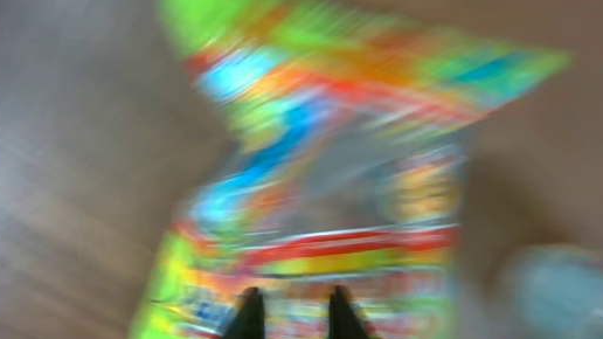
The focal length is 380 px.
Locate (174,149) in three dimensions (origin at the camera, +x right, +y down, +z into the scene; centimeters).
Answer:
(-5.6, -0.9, 16.6)

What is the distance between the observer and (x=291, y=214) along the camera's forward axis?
186 millimetres

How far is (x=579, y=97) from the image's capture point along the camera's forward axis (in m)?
0.21

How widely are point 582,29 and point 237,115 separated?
19.1 cm

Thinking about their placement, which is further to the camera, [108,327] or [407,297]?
[407,297]

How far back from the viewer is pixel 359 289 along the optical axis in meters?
0.20

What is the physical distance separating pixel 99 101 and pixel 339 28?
10.8cm

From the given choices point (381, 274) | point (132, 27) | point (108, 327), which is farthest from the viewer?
point (381, 274)

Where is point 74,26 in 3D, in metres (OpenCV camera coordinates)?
(-0.089, -0.056, 0.148)

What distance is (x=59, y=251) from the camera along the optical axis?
164mm

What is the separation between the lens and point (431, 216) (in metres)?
0.20

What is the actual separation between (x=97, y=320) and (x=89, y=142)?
0.08 meters

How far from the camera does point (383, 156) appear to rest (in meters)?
0.19

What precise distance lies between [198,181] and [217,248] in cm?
3.4

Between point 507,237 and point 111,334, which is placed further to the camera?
point 507,237

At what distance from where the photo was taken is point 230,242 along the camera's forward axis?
0.594ft

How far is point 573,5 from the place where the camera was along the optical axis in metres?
0.20

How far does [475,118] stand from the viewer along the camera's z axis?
0.653 feet

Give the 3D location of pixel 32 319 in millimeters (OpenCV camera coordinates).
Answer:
(-121, 67, 167)

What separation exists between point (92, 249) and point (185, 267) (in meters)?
0.04

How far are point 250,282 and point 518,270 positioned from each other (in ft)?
0.53

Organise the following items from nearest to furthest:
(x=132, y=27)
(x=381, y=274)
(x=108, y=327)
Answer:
(x=132, y=27) < (x=108, y=327) < (x=381, y=274)
